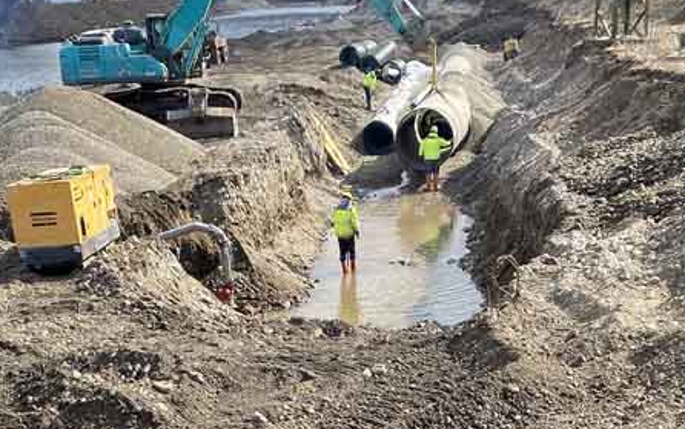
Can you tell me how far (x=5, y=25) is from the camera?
224 feet

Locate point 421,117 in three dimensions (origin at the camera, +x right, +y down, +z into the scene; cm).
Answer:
(197, -241, 2179)

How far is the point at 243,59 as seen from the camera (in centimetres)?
4479

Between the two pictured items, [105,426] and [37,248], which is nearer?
[105,426]

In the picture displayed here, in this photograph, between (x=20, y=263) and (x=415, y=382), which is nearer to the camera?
(x=415, y=382)

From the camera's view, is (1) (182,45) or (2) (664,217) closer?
(2) (664,217)

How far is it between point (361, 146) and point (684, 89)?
34.8 feet

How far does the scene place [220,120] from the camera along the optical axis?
20.6 metres

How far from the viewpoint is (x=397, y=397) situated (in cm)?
767

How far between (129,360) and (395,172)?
14.7 meters

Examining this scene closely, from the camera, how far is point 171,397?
7.79 metres

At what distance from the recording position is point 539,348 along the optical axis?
831 centimetres

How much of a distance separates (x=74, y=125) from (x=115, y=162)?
4.66ft

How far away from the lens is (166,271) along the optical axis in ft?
36.9

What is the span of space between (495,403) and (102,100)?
12226 millimetres

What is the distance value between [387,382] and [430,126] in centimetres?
1435

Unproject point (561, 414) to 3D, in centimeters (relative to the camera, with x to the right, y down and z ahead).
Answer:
(179, 163, 722)

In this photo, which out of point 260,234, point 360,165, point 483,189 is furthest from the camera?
point 360,165

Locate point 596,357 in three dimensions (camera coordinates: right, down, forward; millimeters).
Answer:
(2317, 1301, 8039)

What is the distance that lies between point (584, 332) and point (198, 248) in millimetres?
6128

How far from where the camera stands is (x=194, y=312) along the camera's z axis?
33.8ft

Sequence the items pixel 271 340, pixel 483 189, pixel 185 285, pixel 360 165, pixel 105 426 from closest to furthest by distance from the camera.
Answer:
pixel 105 426
pixel 271 340
pixel 185 285
pixel 483 189
pixel 360 165

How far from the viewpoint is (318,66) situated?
3737 cm
